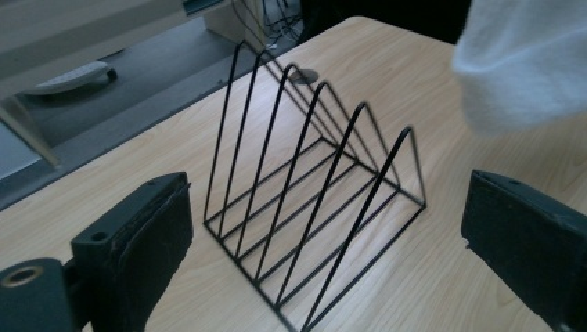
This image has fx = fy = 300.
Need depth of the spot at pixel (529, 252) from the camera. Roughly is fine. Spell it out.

Seven centimetres.

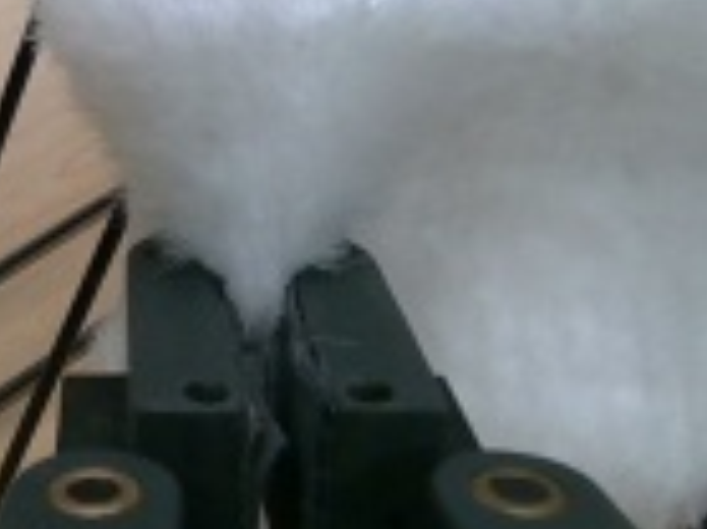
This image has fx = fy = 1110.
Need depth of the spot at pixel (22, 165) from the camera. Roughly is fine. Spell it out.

Thirty centimetres.

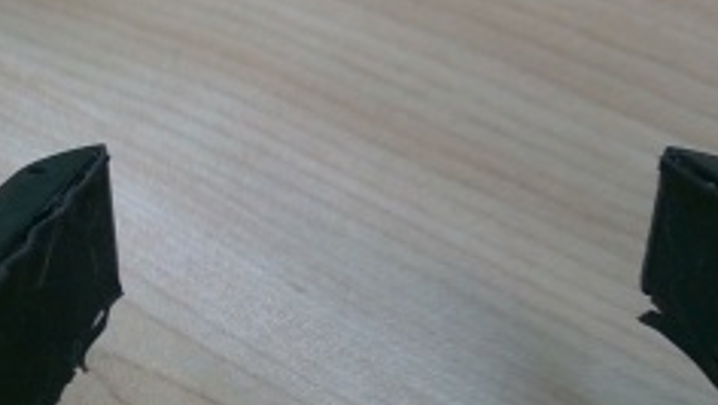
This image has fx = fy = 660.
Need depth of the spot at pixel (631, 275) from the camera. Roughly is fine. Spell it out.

Fourteen centimetres.

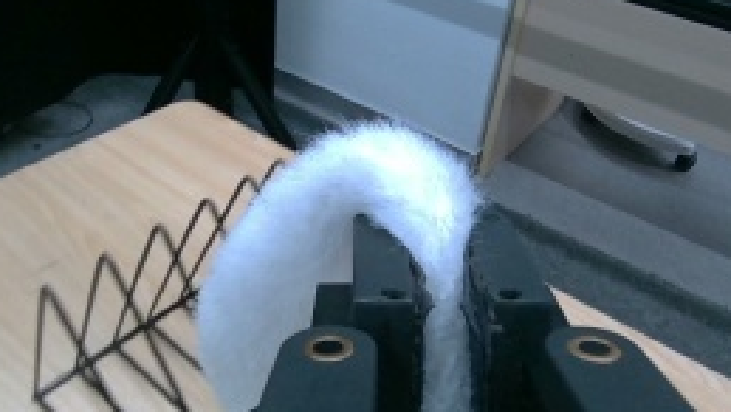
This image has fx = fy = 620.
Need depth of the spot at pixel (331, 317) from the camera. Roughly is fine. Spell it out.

Nine centimetres.

